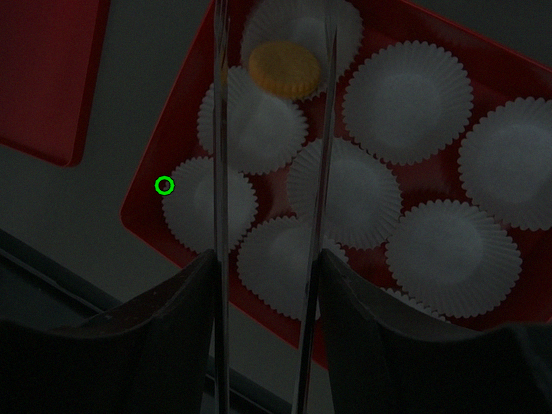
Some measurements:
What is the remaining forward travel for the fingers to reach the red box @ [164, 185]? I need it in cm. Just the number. 10.0
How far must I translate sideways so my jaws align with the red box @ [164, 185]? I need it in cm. 8.1 left
